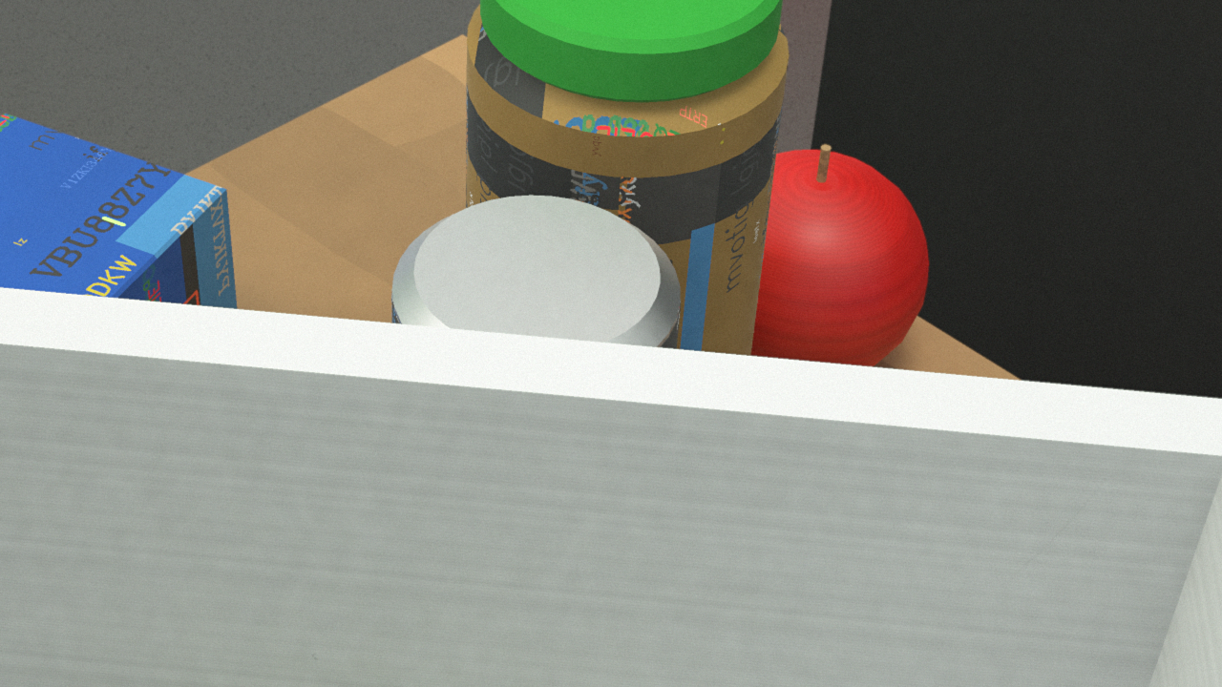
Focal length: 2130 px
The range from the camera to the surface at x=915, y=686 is 34.9 centimeters.
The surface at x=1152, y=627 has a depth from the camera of 33.5 centimeters.
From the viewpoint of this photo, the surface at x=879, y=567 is 33.1 centimeters away.
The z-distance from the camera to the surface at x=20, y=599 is 35.2 centimeters.
